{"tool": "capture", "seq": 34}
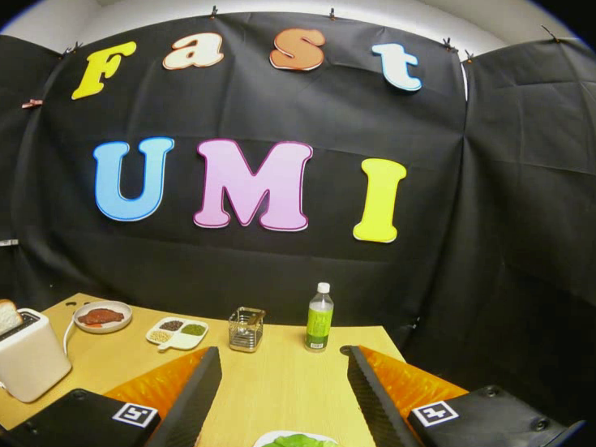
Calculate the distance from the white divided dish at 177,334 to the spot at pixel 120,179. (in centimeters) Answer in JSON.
{"estimate_cm": 61.0}

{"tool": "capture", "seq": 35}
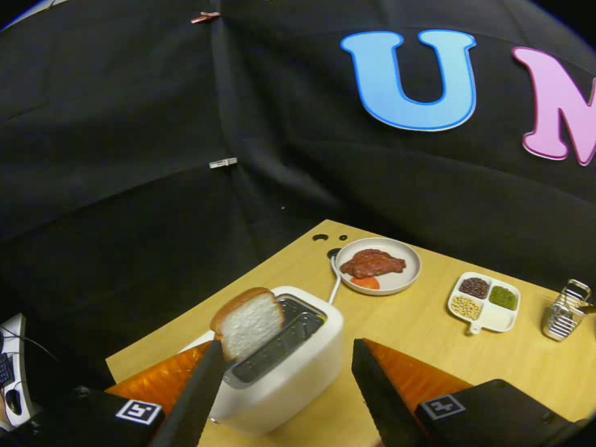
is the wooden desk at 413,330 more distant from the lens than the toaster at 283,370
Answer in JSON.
{"estimate": true}

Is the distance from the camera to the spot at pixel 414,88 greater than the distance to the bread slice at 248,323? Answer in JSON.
{"estimate": true}

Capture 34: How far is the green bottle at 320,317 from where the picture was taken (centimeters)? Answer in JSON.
{"estimate_cm": 59.5}

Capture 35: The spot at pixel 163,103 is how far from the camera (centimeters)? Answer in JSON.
{"estimate_cm": 66.9}

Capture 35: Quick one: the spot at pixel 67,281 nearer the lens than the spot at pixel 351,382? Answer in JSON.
{"estimate": false}

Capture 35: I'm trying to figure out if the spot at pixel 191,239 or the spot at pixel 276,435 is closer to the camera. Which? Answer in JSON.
{"estimate": "spot at pixel 276,435"}

